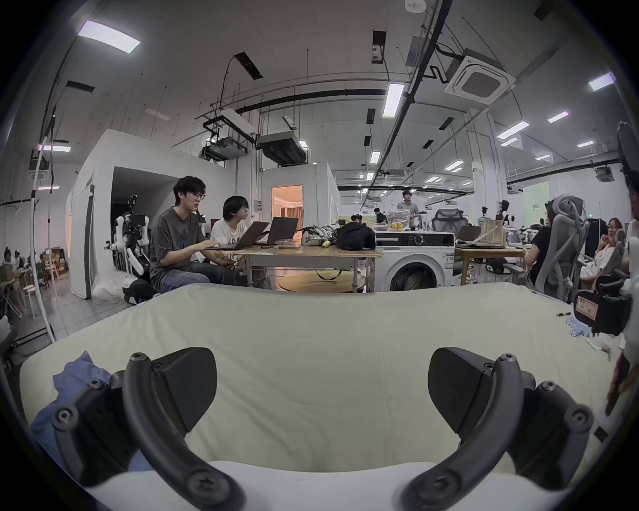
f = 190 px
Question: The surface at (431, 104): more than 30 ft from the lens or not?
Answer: Nope.

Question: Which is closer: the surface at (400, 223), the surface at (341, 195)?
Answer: The surface at (400, 223).

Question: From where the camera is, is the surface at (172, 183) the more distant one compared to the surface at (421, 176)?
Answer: Nope.

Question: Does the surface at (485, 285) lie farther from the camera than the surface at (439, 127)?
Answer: Nope.

